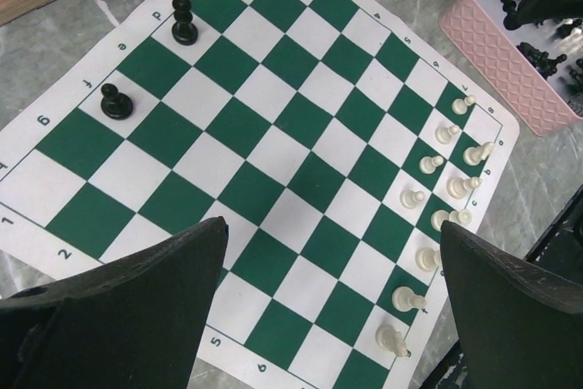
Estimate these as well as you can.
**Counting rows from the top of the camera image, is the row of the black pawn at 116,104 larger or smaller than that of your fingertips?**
smaller

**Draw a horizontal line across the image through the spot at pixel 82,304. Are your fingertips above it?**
yes

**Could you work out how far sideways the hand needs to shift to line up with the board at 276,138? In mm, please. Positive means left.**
51

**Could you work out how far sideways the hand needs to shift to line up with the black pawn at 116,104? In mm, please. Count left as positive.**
150

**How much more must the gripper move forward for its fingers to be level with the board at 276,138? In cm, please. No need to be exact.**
13

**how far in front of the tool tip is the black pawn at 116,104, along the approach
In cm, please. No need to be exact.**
12

